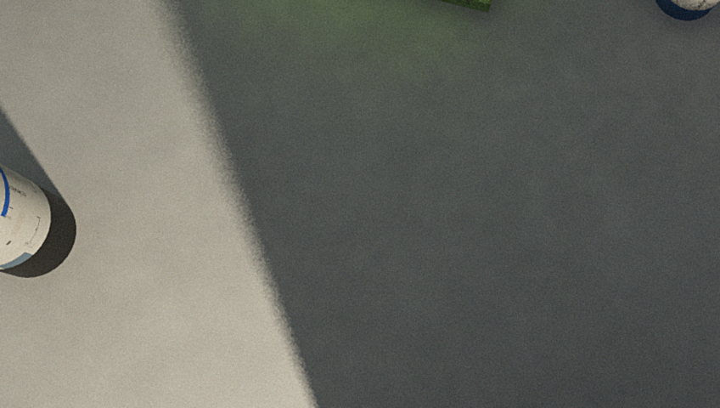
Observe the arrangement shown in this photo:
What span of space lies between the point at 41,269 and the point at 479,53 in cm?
33.4

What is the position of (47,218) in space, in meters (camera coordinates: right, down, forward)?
(-0.193, 0.009, 0.431)

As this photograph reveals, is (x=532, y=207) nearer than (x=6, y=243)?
No

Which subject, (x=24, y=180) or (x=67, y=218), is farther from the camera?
(x=67, y=218)

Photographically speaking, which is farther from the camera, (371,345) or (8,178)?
(371,345)

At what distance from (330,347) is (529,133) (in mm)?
201

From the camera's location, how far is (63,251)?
1.515 ft

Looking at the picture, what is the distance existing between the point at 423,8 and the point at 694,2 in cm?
18.7

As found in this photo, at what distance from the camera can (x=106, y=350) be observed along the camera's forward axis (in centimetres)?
45.6

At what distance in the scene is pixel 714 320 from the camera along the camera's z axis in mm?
456

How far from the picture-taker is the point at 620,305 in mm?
459

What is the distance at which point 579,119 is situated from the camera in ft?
1.607

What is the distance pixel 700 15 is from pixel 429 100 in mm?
206

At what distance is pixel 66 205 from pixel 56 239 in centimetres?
3.5

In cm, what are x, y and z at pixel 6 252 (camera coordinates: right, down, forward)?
(-20.5, 2.8, 40.5)

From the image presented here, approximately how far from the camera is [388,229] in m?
0.473

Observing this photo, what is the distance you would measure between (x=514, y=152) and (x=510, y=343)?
13.0 cm

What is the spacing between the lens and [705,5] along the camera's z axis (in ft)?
1.593

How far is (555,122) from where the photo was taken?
0.490 metres

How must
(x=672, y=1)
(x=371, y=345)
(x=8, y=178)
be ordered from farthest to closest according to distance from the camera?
(x=672, y=1) > (x=371, y=345) > (x=8, y=178)

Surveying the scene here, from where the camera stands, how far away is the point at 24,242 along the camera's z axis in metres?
0.413

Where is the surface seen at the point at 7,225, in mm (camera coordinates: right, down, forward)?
(-196, 12, 389)

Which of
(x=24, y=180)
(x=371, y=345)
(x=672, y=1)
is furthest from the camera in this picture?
(x=672, y=1)
